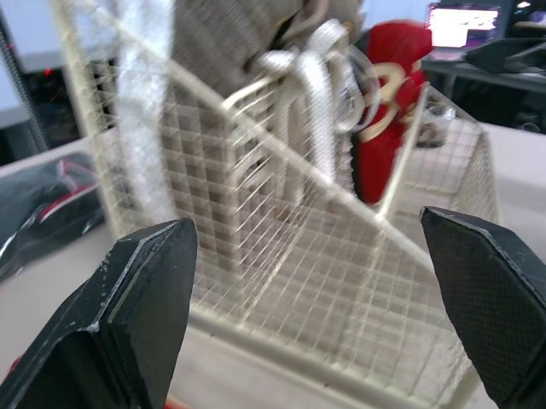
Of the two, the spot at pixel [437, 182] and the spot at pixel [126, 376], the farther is the spot at pixel [437, 182].
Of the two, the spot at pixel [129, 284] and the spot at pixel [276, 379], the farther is the spot at pixel [276, 379].
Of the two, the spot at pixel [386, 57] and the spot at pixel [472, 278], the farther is the spot at pixel [386, 57].
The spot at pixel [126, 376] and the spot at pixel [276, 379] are 19.8 cm apart.
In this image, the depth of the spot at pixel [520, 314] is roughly 6.0 cm.
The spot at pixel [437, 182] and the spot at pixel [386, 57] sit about 23.6 cm from each other.
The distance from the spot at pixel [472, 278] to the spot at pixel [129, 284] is 7.3 cm.
